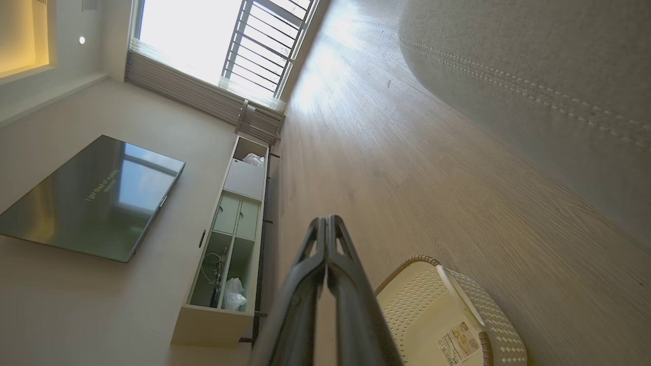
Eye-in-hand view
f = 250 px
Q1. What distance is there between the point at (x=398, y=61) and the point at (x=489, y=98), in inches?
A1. 37.4

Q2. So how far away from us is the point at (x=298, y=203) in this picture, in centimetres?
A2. 171.7

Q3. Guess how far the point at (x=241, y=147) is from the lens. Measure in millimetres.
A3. 2500

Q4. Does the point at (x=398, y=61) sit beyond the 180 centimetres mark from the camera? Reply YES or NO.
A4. NO

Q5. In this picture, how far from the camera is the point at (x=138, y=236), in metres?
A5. 1.539

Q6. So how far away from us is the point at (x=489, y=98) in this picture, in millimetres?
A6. 230

